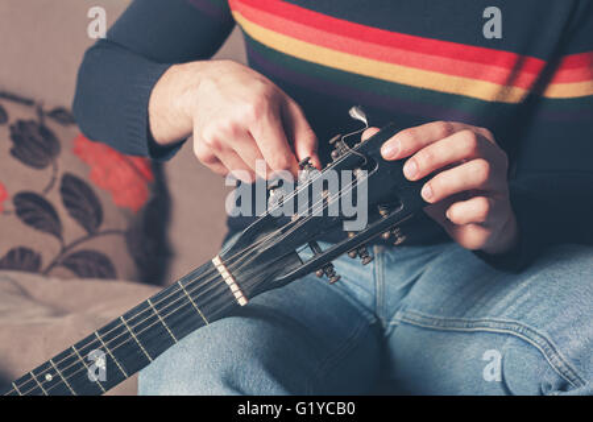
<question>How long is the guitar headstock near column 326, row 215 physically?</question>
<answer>Roughly 0.173 m.</answer>
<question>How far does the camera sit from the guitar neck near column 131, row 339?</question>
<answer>Roughly 0.722 m from the viewpoint.</answer>
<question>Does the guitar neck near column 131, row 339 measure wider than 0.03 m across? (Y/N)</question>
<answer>Y</answer>
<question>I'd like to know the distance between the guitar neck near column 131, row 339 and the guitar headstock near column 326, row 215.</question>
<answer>~0.214 m</answer>
